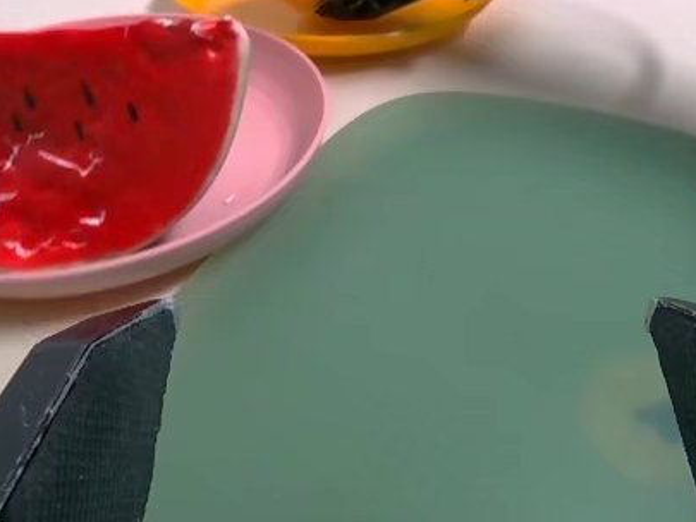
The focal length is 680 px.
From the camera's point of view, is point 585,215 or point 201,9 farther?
point 201,9

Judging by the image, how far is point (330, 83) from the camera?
338 mm

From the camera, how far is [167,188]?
226mm

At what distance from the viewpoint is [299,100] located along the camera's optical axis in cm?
30.3

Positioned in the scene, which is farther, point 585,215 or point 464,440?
point 585,215

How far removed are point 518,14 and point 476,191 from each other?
18.1 cm

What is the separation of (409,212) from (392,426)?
9.7 centimetres

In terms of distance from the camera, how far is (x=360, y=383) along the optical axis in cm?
20.2

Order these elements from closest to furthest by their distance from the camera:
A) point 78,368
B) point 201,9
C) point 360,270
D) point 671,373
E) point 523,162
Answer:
1. point 78,368
2. point 671,373
3. point 360,270
4. point 523,162
5. point 201,9

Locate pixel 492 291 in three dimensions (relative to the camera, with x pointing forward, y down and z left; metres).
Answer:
(0.229, 0.010, -0.049)

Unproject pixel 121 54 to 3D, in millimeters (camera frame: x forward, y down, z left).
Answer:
(212, -65, 71)

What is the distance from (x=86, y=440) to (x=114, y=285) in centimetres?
16.7

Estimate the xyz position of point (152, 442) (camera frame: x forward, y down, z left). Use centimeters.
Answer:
(9.0, 2.4, 2.6)

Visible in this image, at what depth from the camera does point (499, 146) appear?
29.5 centimetres

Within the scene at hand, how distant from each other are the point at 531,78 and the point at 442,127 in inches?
2.76

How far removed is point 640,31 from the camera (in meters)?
0.383

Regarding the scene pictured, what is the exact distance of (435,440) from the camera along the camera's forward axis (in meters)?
0.186

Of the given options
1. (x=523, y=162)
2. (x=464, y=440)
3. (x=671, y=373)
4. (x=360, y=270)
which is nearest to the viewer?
(x=671, y=373)

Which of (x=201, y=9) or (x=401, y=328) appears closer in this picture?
(x=401, y=328)

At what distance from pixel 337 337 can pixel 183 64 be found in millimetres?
99

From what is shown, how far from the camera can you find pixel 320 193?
27.0 cm

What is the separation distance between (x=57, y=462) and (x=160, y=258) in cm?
16.9

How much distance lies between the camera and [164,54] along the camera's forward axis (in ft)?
0.696
